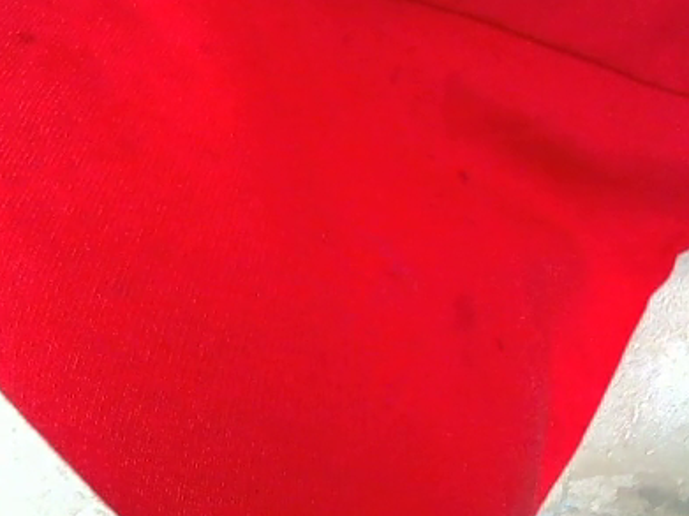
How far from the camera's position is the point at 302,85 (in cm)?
15.9

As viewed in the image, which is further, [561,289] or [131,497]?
[561,289]

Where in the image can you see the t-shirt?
(303, 229)

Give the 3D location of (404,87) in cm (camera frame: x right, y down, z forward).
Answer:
(1.4, -4.0, 16.4)

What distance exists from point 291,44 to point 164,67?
0.096 feet

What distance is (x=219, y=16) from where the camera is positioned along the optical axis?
0.15 meters

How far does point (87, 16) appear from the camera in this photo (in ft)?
0.49

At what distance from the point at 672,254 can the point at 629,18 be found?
60 mm

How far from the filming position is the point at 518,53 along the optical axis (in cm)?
16.7

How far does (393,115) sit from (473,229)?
33mm

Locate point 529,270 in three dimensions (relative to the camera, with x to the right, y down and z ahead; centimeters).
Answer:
(4.4, 0.3, 16.8)

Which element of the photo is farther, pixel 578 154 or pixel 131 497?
pixel 578 154

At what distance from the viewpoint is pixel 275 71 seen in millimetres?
157

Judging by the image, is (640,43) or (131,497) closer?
(131,497)

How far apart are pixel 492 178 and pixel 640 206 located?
0.128ft

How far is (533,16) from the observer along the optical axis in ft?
0.55

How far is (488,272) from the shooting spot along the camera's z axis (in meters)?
0.16

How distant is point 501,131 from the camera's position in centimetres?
16.6
